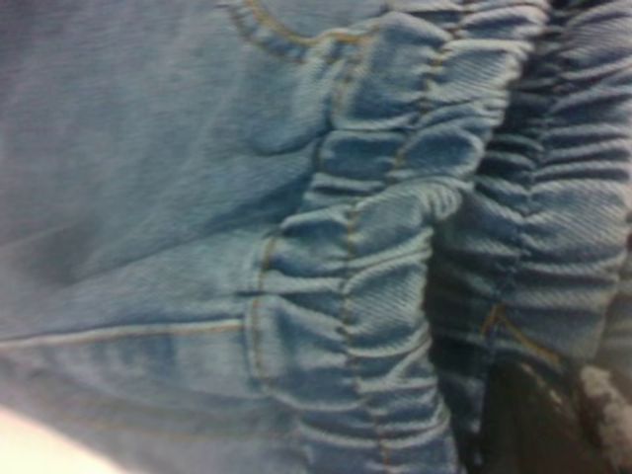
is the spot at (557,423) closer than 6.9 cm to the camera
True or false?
False.

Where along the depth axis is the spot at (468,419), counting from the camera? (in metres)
The range from the camera to the spot at (468,419) is 0.169 m.

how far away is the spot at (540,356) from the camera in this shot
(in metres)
The distance between the lens and the spot at (540,356) is 0.164 m.

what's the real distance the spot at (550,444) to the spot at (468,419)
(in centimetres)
The spot at (550,444) and the spot at (468,419) sit about 7.8 cm from each other.

